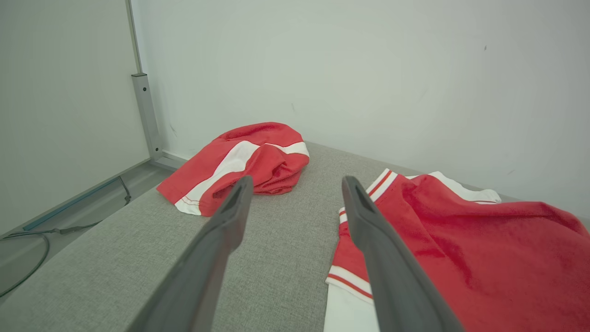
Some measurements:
Does the point at x=520, y=251 appear deeper in the image than the point at x=310, y=23?
a) Yes
b) No
-> b
Order the point at x=356, y=316 and the point at x=434, y=88 by distance to the camera: which is closest?
a) the point at x=356, y=316
b) the point at x=434, y=88
-> a
Who is nearer to the camera, the point at x=319, y=192 or the point at x=316, y=106?
a) the point at x=316, y=106
b) the point at x=319, y=192
-> b
Range to the point at x=464, y=15?
a) 87 centimeters
b) 177 centimeters
c) 43 centimeters
d) 358 centimeters
-> c
What is the direct line distance between the point at x=434, y=88 and the point at x=319, y=192?
a) 183 centimeters
b) 39 centimeters
c) 65 centimeters
d) 110 centimeters
-> b
Roughly how far is the point at x=356, y=316 from the point at x=520, y=251 in the actual scene?
a) 27 centimeters
b) 18 centimeters
c) 59 centimeters
d) 40 centimeters
-> b
